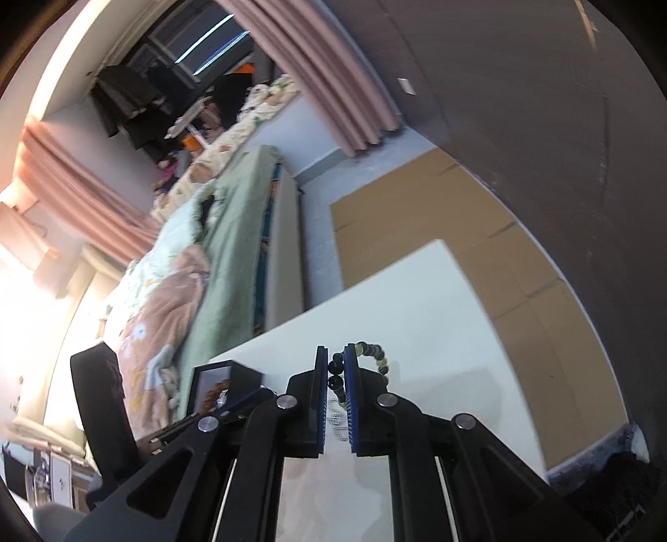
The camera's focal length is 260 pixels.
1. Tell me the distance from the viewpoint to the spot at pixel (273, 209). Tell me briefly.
Around 1093 millimeters.
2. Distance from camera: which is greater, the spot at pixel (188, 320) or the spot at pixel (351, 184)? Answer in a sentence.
The spot at pixel (351, 184) is farther.
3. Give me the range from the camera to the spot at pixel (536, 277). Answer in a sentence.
I'd estimate 569 millimeters.
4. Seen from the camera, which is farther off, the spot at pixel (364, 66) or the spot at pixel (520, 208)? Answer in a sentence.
It would be the spot at pixel (364, 66).
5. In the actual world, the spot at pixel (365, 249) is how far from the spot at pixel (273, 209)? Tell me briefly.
446 millimeters or so.
